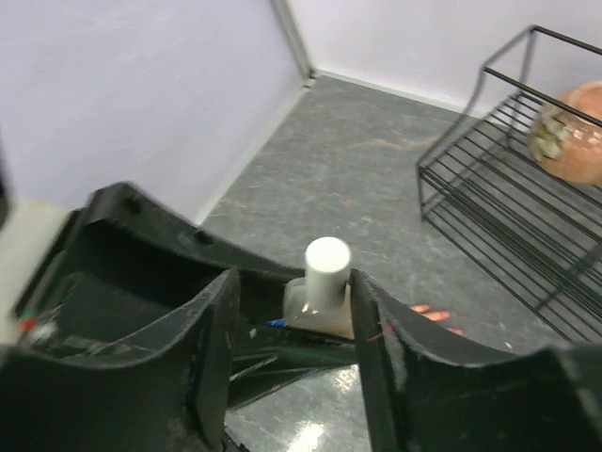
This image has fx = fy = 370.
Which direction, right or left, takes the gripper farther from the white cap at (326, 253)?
Left.
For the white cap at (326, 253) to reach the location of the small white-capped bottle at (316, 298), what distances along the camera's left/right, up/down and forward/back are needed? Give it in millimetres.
Left: 3 millimeters, then down: 18 millimeters, then forward: 12 millimeters.
